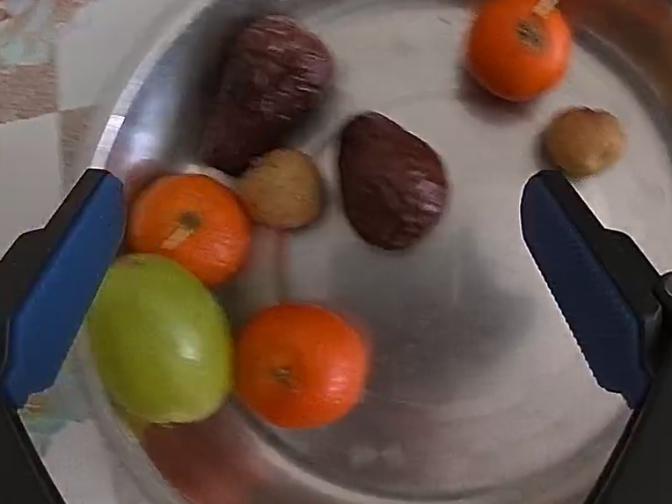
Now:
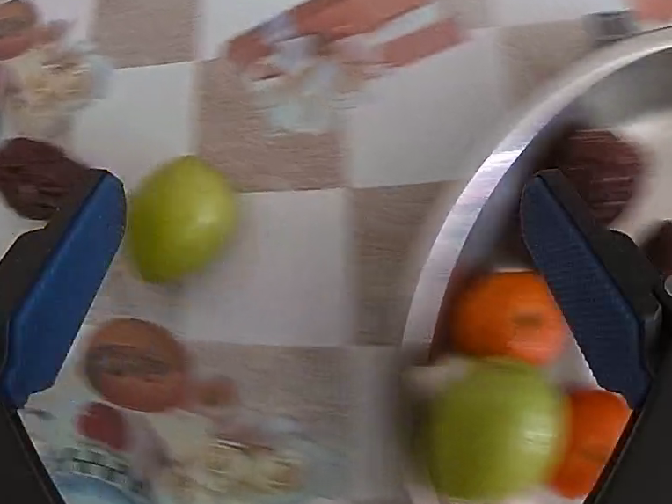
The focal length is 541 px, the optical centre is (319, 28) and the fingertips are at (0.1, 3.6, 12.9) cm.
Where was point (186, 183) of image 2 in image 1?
out of view
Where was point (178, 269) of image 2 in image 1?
out of view
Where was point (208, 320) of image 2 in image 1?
out of view
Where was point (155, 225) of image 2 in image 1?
out of view
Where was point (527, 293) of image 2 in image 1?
[186, 192]
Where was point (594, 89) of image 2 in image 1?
out of view
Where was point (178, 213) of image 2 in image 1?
out of view
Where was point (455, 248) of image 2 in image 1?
[105, 149]
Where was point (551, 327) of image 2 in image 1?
[217, 228]
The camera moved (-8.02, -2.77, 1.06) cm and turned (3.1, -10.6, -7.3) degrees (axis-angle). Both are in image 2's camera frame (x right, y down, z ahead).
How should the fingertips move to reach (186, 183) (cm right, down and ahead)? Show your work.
Same point in image 1: out of view, so can't triangulate
Depth ≈ 17.8 cm
Right of the camera ≈ -4.6 cm
Down from the camera ≈ 5.4 cm
From the fingertips = (right, down, depth) − fingertips = (-4.6, 5.4, 17.8) − (0.1, 3.6, 12.9) = (-4.7, 1.8, 4.9) cm
Between the fingers? no
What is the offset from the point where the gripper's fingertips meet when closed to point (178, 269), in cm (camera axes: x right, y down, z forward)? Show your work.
Same point in image 1: out of view, so can't triangulate
Depth ≈ 17.2 cm
Right of the camera ≈ -5.0 cm
Down from the camera ≈ 8.5 cm
From the fingertips = (right, down, depth) − fingertips = (-5.0, 8.5, 17.2) − (0.1, 3.6, 12.9) = (-5.1, 4.9, 4.3) cm
Between the fingers? no
